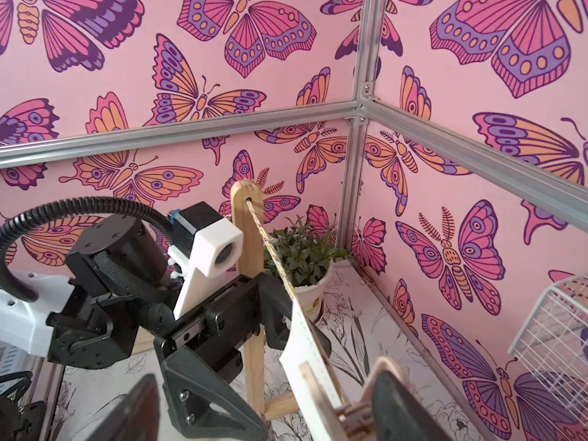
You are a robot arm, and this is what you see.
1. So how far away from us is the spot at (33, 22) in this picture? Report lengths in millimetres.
Looks like 439 mm.
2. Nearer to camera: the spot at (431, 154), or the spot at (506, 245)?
The nearer one is the spot at (506, 245).
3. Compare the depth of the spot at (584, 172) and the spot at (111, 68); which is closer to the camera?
The closer one is the spot at (584, 172).
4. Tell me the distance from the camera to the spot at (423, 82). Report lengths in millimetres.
I'd estimate 562 mm.
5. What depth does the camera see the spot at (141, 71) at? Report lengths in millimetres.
About 526 mm from the camera.
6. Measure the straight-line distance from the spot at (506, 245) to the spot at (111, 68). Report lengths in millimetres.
They're about 695 mm apart.
